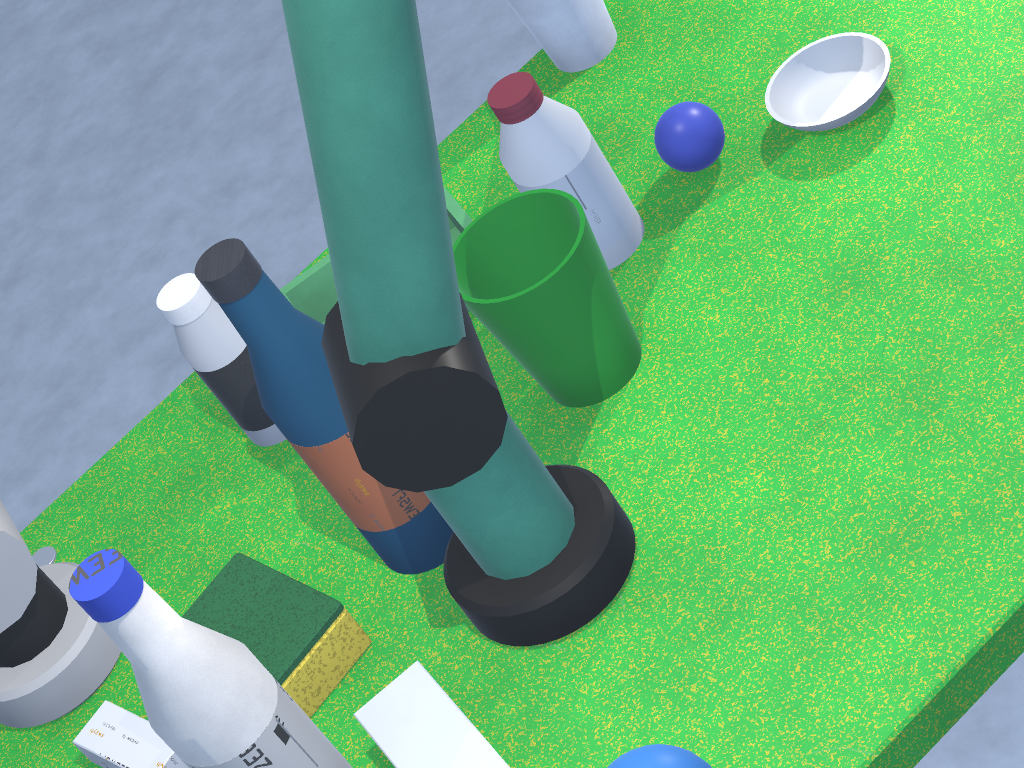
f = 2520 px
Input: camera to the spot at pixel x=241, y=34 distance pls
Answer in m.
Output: 3.53 m.
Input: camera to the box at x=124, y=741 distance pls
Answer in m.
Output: 1.40 m.
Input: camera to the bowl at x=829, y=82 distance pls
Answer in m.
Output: 1.53 m.
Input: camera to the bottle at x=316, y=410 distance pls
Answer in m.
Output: 1.33 m.
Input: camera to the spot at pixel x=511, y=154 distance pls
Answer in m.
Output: 1.47 m.
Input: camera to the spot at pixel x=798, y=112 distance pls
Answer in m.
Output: 1.53 m.
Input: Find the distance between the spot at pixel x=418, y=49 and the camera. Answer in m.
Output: 1.14 m.
